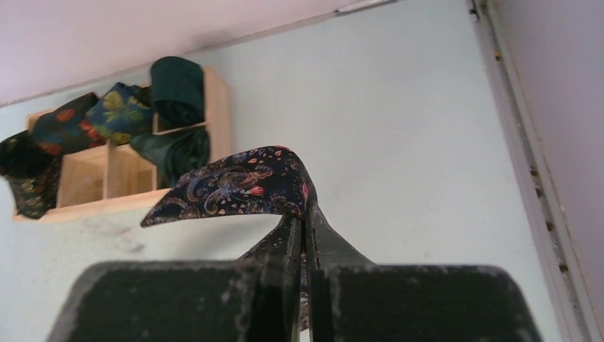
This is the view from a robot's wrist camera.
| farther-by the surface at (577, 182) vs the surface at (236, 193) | 17.3 cm |
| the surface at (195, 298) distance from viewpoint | 3.2 cm |
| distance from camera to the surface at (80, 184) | 42.7 cm |
